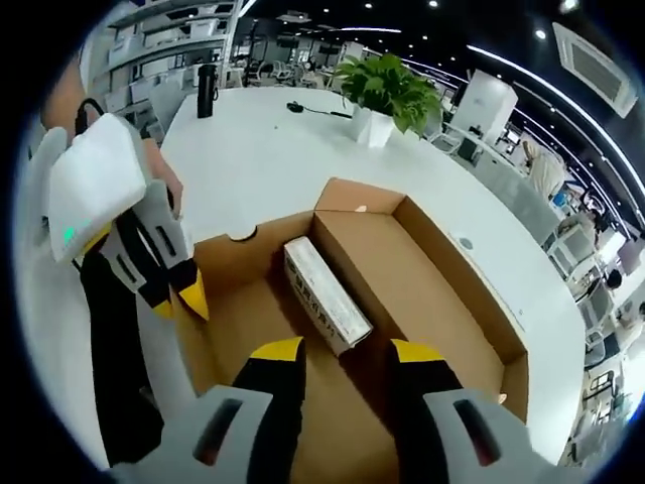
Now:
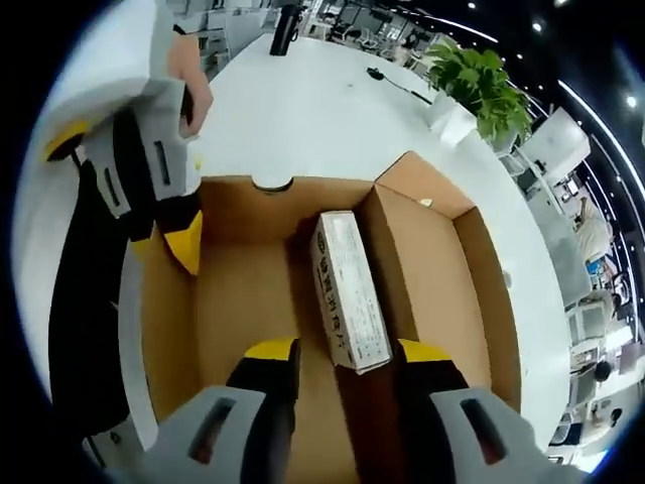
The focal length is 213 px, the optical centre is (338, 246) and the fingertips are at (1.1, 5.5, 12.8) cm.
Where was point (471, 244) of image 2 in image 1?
[413, 227]
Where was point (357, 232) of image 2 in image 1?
[314, 249]
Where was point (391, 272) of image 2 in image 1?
[350, 271]
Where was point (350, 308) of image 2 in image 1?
[327, 303]
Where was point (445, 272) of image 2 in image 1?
[395, 255]
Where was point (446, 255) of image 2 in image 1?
[395, 243]
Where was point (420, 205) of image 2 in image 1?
[358, 212]
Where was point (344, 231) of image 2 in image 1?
[304, 252]
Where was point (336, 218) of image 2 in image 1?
[295, 245]
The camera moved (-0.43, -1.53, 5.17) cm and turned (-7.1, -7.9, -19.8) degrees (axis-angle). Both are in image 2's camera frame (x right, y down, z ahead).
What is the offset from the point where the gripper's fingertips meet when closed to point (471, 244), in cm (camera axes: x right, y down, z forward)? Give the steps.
Match in image 1: (413, 227)
Lens distortion: too large to triangulate
Depth by eye ≈ 22.2 cm
Right of the camera ≈ 16.0 cm
Down from the camera ≈ -0.3 cm
Offset = (right, down, depth) - fingertips = (16.0, -0.3, 22.2) - (1.1, 5.5, 12.8) = (14.9, -5.8, 9.4) cm
Is that point where the fingertips would close? no
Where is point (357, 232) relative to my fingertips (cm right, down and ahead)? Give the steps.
Match in image 1: (314, 249)
Lens distortion: small
With the camera's turn undone = (314, 249) rotated by (7.1, 7.9, 19.8) degrees = (348, 220)
Shift in y = 220 - 232 = -12 px
Pixels from centre = 220 - 246 = -26 px
Depth = (focal length * move down - pixels from centre * move ahead) / shift = (213 * (-1.53) - (-26) * 5.17) / (-12) = (-325.89 - (-134.42)) / (-12) = -191.47 / (-12) = 16.0 cm
Right of the camera = (x - centre x) * depth / focal length = (357 - 338) * 16.0 / 213 = 1.4 cm
Down from the camera = (y - centre y) * depth / focal length = (232 - 246) * 16.0 / 213 = -1.1 cm
Offset = (right, down, depth) - fingertips = (1.4, -1.1, 16.0) - (1.1, 5.5, 12.8) = (0.3, -6.6, 3.2) cm
Is that point where the fingertips would close? no
